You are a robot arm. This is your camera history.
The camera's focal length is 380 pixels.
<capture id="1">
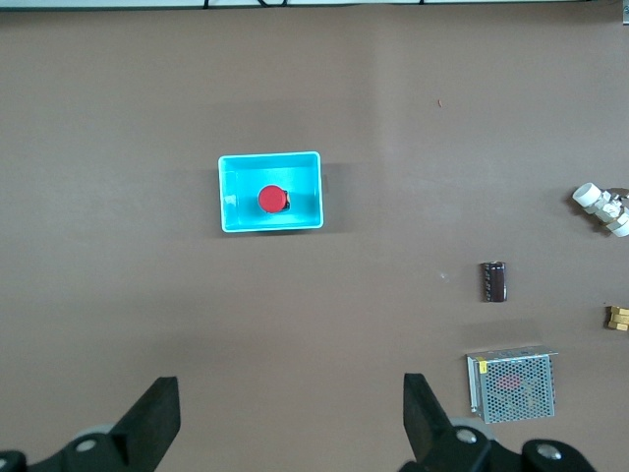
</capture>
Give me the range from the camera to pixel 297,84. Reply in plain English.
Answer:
Approximately 60.1 cm.
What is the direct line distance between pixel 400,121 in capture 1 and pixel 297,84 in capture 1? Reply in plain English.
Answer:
It's about 17.3 cm.
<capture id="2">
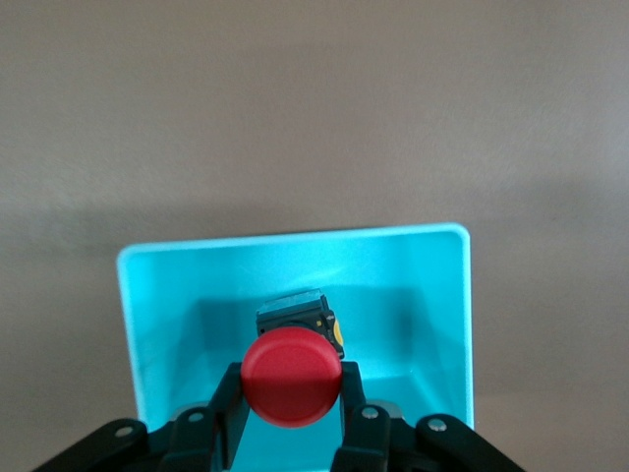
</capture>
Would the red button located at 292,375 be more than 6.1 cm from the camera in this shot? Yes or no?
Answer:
yes
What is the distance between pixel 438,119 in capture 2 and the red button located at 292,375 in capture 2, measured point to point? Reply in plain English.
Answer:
Looks like 16.2 cm.
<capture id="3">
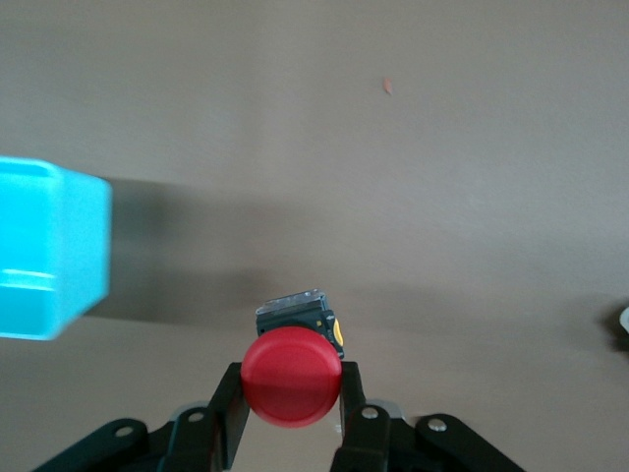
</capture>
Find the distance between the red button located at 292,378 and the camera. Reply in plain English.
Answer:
Around 14.0 cm.
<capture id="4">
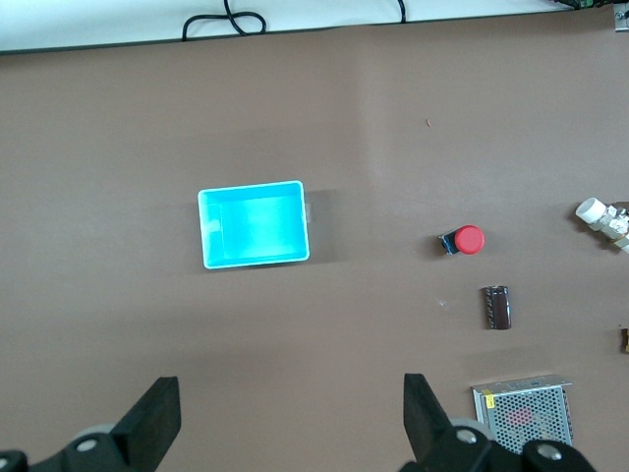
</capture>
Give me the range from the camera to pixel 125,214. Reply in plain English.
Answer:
Maybe 59.0 cm.
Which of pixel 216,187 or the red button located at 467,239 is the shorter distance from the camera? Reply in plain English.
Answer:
The closer one is the red button located at 467,239.
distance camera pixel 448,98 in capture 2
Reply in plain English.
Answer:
About 21.5 cm.
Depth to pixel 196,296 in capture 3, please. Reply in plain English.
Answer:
About 30.2 cm.
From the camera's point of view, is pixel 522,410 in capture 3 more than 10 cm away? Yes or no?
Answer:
yes
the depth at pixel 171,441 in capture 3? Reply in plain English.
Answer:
Pixel 171,441 in capture 3 sits about 10.3 cm away.
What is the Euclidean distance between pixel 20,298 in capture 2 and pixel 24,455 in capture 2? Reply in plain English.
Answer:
Estimated: 10.0 cm.
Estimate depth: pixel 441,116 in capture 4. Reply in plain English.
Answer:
Its depth is about 57.7 cm.
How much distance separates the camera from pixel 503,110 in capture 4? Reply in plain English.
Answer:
57.5 cm or so.
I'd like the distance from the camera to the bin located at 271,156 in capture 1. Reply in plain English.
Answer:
55.0 cm, roughly.
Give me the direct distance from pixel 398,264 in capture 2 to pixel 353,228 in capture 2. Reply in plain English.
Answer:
Looks like 3.5 cm.
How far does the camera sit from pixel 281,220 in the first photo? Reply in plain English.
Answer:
That's 61.0 cm.
